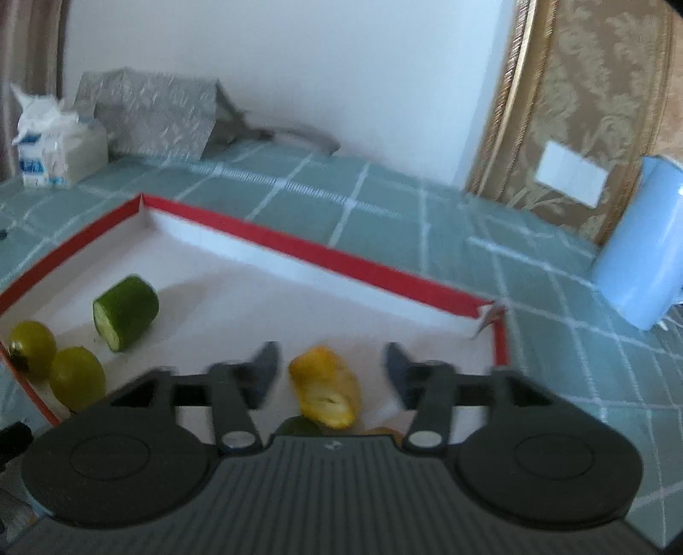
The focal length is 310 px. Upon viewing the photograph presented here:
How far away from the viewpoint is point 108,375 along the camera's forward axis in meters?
0.15

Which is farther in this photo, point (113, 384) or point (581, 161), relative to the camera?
point (581, 161)

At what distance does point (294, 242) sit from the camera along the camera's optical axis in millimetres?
236

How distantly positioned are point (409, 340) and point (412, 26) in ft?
1.99

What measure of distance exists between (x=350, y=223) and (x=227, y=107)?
0.27 metres

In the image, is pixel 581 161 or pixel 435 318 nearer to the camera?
pixel 435 318

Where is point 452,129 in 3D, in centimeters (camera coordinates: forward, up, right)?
(58.9, 29.6, 25.4)

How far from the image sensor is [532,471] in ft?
0.13

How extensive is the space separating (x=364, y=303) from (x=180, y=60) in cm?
75.5

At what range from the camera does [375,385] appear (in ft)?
0.60

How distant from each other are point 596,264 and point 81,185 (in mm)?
746

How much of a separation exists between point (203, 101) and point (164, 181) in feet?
0.40

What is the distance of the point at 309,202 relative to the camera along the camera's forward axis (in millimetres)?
357

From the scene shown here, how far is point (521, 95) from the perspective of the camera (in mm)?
430

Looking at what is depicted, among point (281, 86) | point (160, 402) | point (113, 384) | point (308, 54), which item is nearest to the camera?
point (160, 402)

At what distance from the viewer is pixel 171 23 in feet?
1.74

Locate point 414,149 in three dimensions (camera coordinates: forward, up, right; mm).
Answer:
(631, 259, 177)

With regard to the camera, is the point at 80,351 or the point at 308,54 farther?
the point at 308,54

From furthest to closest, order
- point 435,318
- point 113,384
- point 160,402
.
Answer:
1. point 435,318
2. point 113,384
3. point 160,402

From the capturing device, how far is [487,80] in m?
0.49

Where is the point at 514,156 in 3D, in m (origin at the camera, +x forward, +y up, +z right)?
(0.497, 0.214, 0.340)

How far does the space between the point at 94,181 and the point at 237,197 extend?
0.702ft

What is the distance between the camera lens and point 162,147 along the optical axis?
38.5 centimetres
